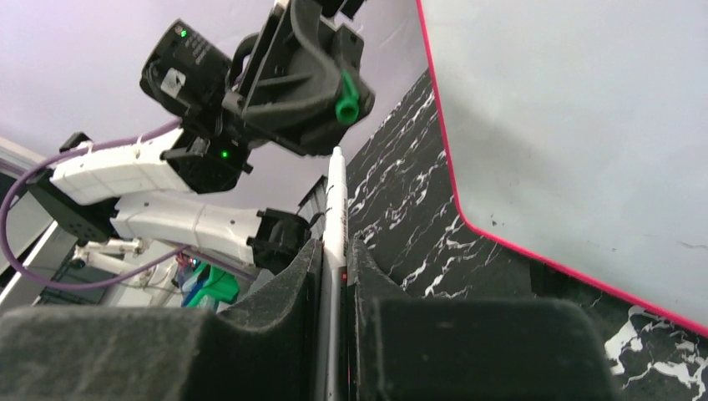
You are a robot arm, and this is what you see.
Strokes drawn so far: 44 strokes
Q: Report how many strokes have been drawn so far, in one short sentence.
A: So far, 44 strokes have been drawn.
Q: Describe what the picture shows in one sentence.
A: A dark gripper holds a slim white pen-like object near a pink-edged white board on a black marbled surface, with a white and black robot arm on the left.
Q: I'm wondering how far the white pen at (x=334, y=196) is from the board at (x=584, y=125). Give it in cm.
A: The Euclidean distance from the board at (x=584, y=125) to the white pen at (x=334, y=196) measures 16.3 centimetres.
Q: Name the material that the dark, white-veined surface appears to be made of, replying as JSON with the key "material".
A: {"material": "marble"}
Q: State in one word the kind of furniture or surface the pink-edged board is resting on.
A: Table
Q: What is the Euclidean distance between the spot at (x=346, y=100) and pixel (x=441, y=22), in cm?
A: Between the spot at (x=346, y=100) and pixel (x=441, y=22), the distance is 15.8 centimetres.
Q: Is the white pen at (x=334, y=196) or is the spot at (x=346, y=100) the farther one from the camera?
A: Looking at the white pen at (x=334, y=196) and the spot at (x=346, y=100), the one further back is the spot at (x=346, y=100).
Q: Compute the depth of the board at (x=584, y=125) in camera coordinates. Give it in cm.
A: In camera coordinates, the board at (x=584, y=125) has a depth of 21.4 centimetres.
